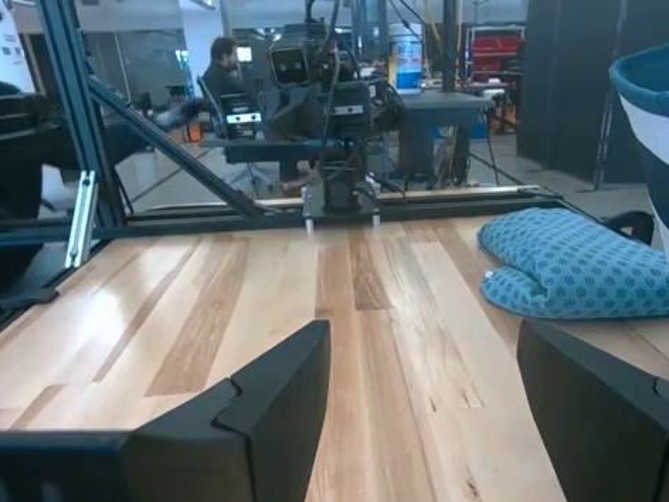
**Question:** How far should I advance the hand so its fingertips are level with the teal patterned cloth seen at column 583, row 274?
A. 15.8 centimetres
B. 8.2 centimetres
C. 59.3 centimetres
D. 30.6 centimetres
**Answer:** D. 30.6 centimetres

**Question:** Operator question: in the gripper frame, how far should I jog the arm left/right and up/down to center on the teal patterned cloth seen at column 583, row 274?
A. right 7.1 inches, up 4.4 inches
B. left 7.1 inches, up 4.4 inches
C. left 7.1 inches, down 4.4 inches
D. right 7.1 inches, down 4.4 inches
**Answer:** D. right 7.1 inches, down 4.4 inches

